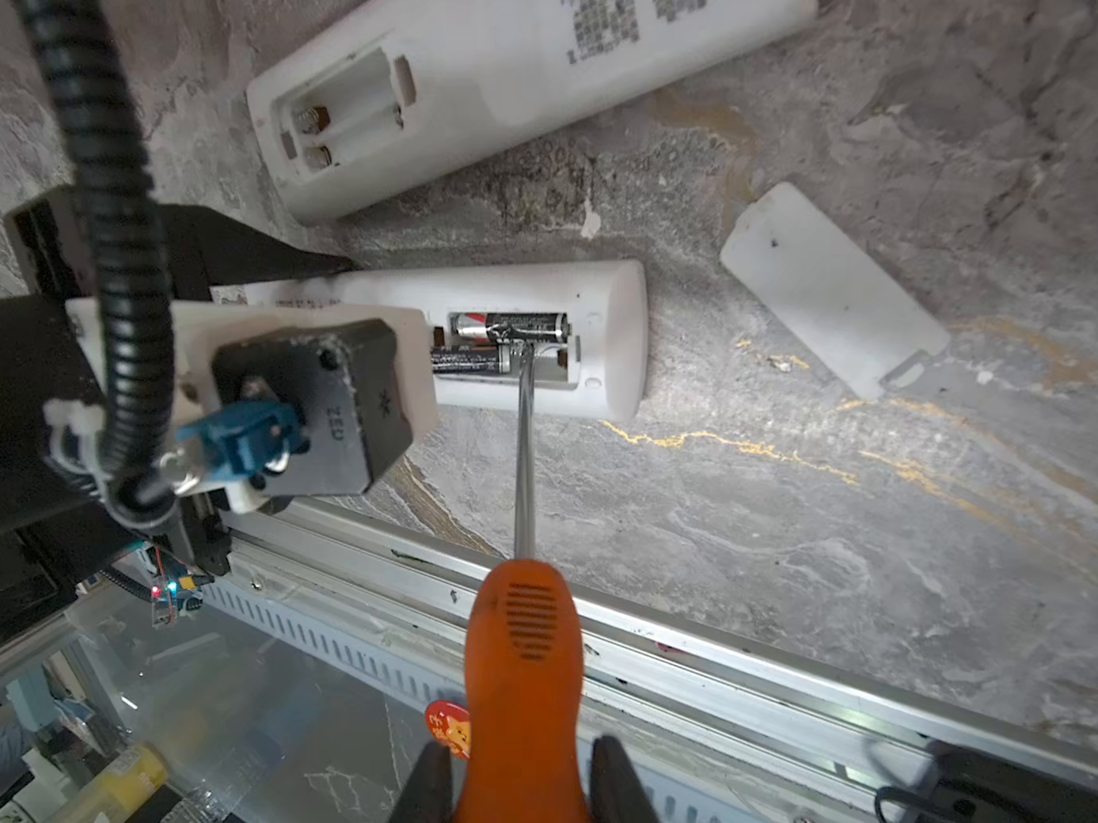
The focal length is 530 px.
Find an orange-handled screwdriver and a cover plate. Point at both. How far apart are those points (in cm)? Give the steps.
Orange-handled screwdriver: pixel (522, 650), depth ≈ 8.9 cm
Cover plate: pixel (837, 287), depth ≈ 14.4 cm
Offset across the image ≈ 11.4 cm
Depth offset = 14.4 − 8.9 = 5.5 cm
Straight-line distance = √(offset across the image² + depth offset²) = √(11.4² + 5.5²) = 12.7 cm
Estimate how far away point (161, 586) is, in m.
0.438
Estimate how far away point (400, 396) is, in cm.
11.9
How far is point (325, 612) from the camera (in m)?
0.355
